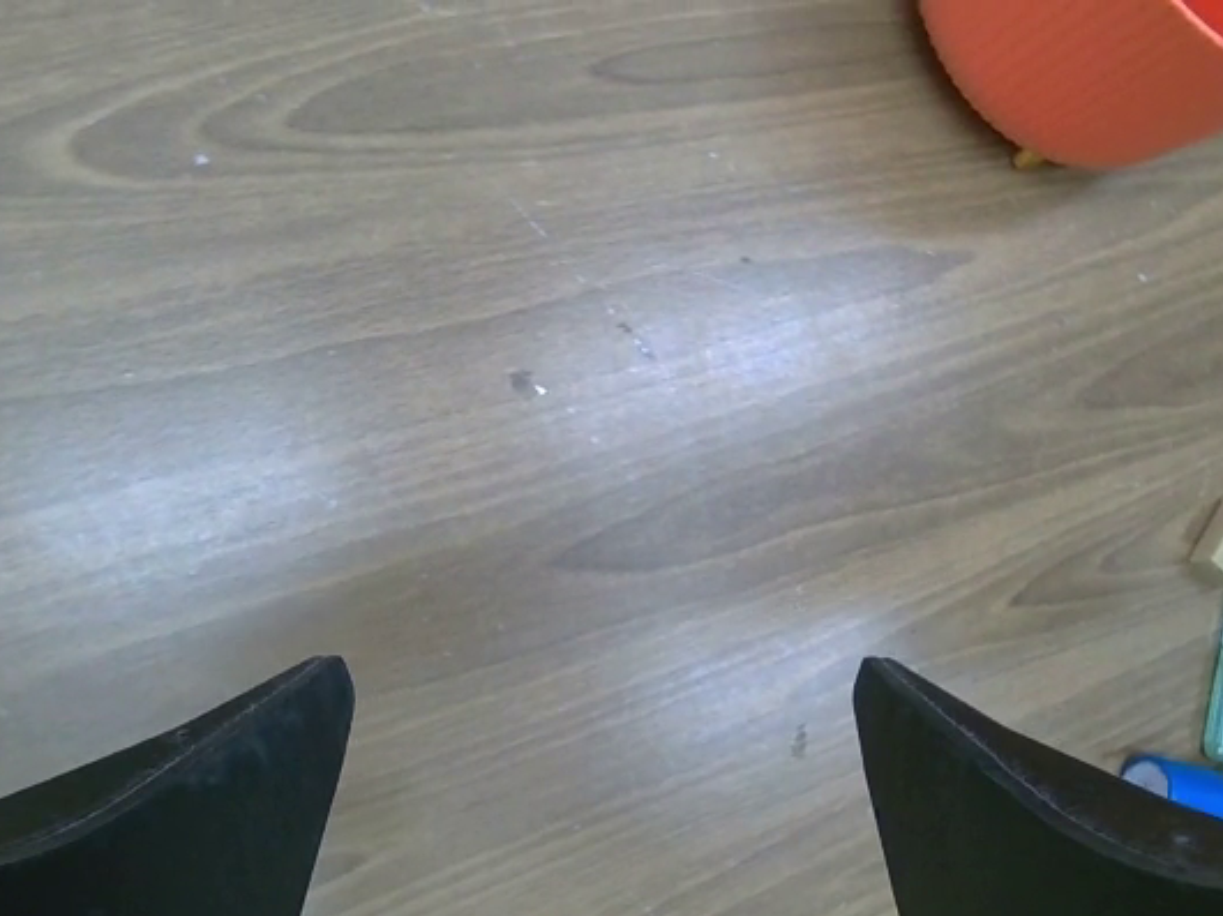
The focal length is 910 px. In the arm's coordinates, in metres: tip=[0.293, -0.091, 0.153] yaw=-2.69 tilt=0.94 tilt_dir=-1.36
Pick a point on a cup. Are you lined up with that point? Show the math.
Cup: at (1141, 81)
Where the gripper would land if lowered straight down: (477, 635)
Offset right in the image ≈ 0.185 m
Offset up in the image ≈ 0.165 m
Image right, in the arm's axes = (cos(yaw), sin(yaw)) = (cos(-2.69), sin(-2.69)) = (-0.900, -0.436)
Image up, in the arm's axes = (-sin(yaw), cos(yaw)) = (0.436, -0.900)
Move = offset right · image right + offset up · image up = 0.185 · (-0.900, -0.436) + 0.165 · (0.436, -0.900) = (-0.095, -0.229) m
Target = tip + move = (0.293, -0.091) + (-0.095, -0.229) = (0.198, -0.320) m
Length of the move = √((-0.095)² + (-0.229)²) = 0.248 m
Lined up (within 0.02 m)? 0.248 ≥ 0.02, so no
